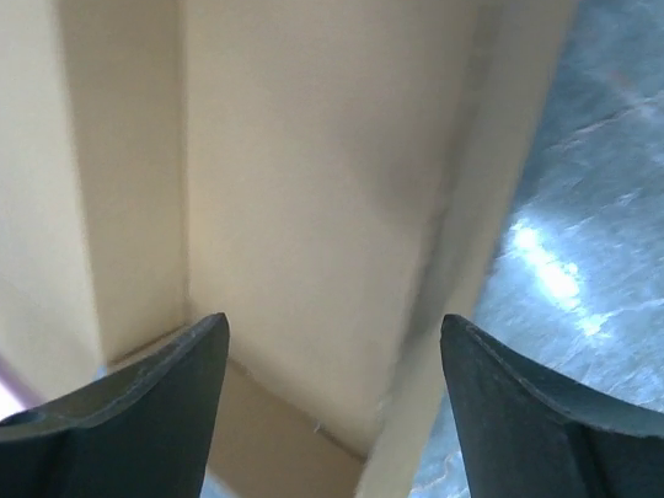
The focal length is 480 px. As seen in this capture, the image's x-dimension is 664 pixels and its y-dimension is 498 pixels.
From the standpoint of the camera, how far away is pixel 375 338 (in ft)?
0.775

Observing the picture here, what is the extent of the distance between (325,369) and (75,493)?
0.666ft

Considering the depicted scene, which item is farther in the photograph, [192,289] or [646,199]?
[192,289]

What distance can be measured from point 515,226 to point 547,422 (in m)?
0.134

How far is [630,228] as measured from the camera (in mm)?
175

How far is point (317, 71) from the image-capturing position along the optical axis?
207 millimetres

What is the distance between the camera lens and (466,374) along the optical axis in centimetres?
12.0

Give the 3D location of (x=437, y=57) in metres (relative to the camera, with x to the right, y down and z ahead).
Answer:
(0.039, -0.072, 0.180)

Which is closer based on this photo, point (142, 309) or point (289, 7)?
point (289, 7)

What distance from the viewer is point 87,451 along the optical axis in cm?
6.7

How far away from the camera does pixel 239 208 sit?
10.22 inches

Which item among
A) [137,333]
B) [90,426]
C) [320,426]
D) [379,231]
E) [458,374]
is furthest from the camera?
[137,333]

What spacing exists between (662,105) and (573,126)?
27 mm

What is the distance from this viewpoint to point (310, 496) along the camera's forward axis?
0.753ft

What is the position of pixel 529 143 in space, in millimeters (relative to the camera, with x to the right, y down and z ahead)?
(75, -40, 181)

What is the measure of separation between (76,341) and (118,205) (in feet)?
0.315

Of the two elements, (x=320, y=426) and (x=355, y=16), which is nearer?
(x=355, y=16)

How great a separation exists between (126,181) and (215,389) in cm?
15.3

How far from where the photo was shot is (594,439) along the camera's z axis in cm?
6.0

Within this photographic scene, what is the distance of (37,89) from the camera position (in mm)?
219

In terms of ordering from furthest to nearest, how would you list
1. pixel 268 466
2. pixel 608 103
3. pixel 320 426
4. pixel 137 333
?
pixel 137 333, pixel 320 426, pixel 268 466, pixel 608 103

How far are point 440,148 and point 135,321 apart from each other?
0.672 feet

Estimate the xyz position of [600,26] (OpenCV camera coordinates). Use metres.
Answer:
(0.089, -0.074, 0.158)
